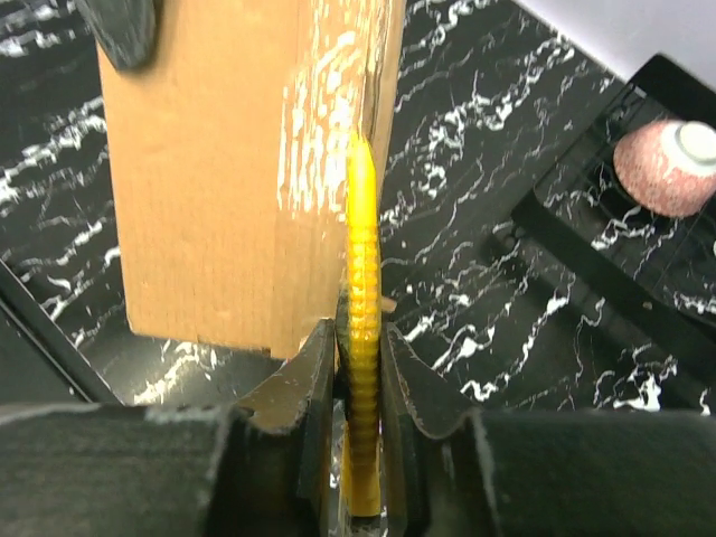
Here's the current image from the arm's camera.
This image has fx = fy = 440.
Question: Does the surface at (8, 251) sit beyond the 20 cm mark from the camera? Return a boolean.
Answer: True

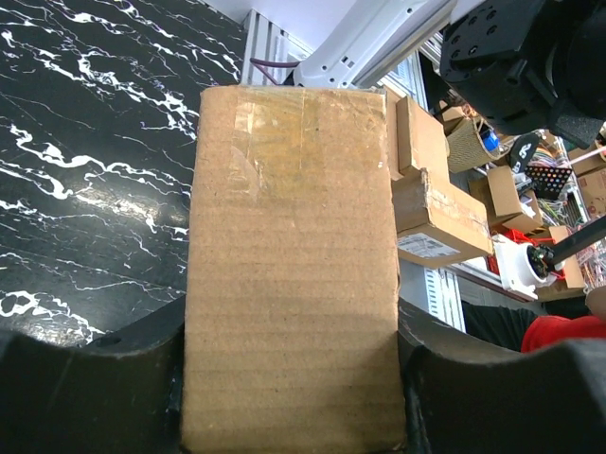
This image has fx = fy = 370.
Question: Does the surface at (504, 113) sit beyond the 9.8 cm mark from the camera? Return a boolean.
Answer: True

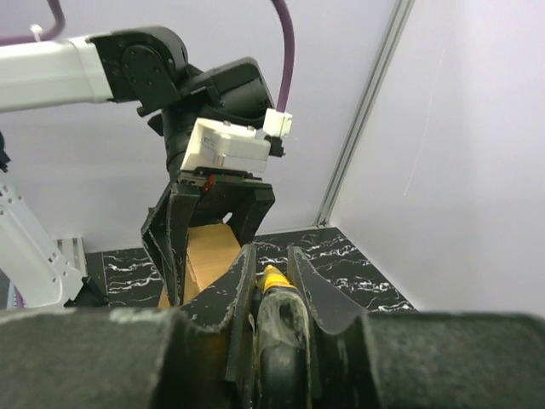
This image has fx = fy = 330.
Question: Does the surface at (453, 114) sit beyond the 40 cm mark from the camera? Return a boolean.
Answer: True

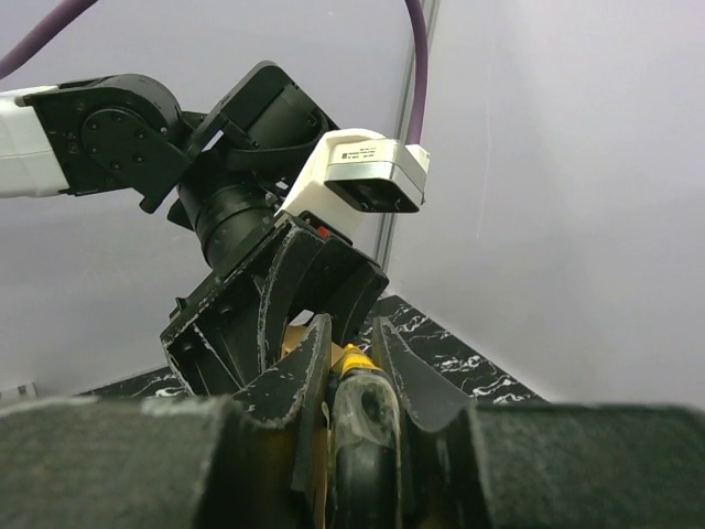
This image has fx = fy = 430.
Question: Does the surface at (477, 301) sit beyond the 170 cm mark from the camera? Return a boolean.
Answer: False

